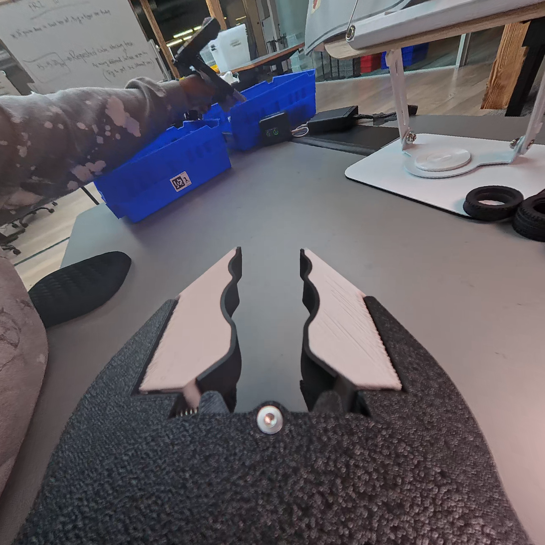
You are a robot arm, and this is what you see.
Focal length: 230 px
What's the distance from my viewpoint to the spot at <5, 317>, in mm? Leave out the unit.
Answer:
237
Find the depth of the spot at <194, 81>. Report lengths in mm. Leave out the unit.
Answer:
526
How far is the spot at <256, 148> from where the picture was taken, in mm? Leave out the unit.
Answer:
623
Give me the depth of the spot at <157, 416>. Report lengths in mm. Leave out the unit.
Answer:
56
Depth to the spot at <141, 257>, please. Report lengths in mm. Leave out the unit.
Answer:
384
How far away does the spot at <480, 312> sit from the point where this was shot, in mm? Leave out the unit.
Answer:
174
